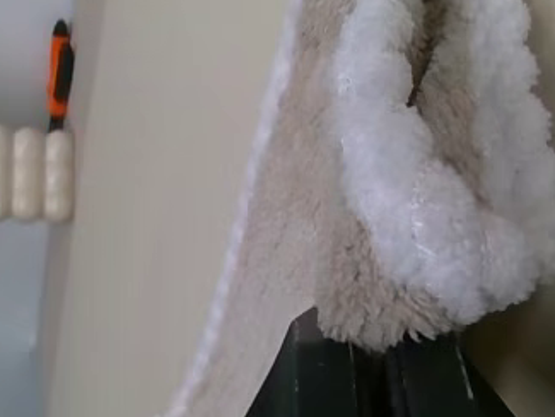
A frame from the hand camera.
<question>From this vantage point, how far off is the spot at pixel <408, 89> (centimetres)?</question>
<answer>It's about 8 cm away.</answer>
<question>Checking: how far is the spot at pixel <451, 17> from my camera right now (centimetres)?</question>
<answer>10 cm, roughly.</answer>
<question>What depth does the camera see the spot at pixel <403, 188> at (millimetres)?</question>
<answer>I'd say 72 mm.</answer>
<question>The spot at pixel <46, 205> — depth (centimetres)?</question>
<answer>I'd say 64 cm.</answer>
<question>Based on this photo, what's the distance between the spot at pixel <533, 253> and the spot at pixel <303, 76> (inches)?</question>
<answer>I get 3 in.</answer>
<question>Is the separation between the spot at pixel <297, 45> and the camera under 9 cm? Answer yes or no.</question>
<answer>no</answer>
